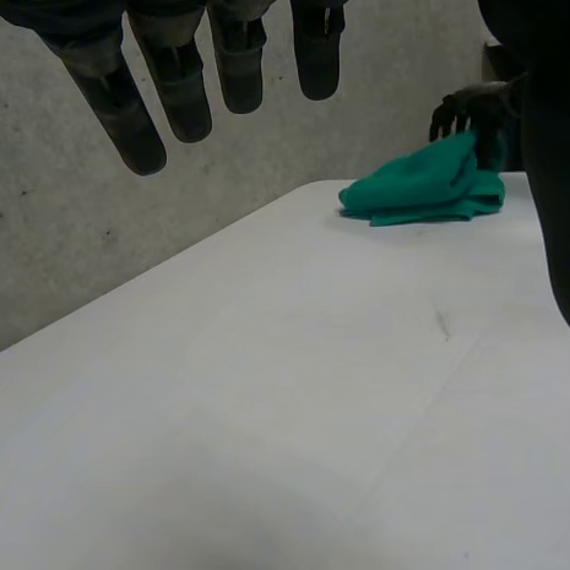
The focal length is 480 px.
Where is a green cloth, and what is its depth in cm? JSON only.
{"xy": [434, 184], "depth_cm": 59.3}
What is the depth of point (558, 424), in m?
0.297
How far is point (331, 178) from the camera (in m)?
1.068
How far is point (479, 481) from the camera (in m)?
0.274
